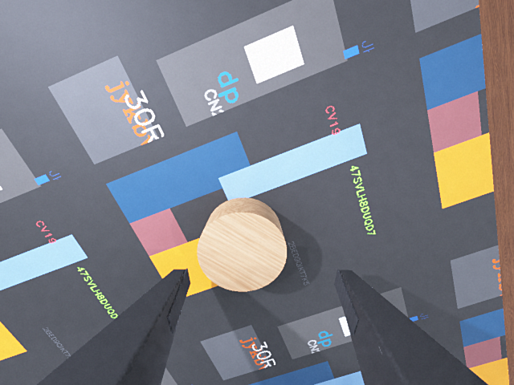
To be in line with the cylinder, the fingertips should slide 1.1 centimeters to the left.
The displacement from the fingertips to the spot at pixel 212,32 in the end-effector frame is 2.6 centimeters to the left, 12.3 centimeters up and 4.2 centimeters forward.
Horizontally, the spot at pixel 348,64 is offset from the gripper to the right.
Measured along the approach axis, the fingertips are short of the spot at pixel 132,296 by 1.1 centimeters.
